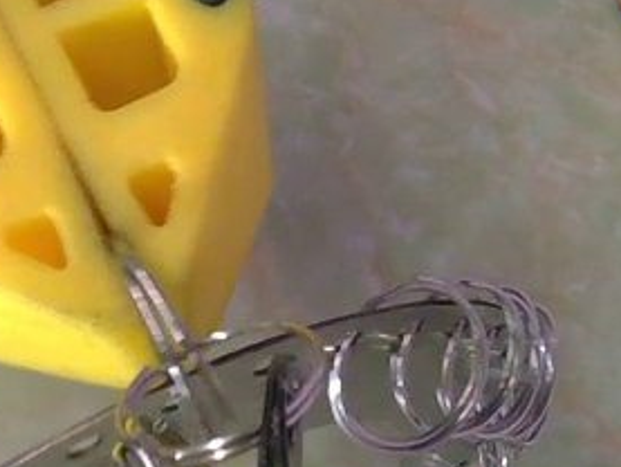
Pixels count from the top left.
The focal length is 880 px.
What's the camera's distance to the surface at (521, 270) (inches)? Around 14.1 inches.
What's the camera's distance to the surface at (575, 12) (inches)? Around 17.9 inches.
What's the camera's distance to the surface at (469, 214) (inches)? Around 14.7 inches.
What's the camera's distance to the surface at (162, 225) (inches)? Around 3.5 inches.
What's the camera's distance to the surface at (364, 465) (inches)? Around 11.9 inches.
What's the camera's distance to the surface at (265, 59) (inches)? Around 16.6 inches.
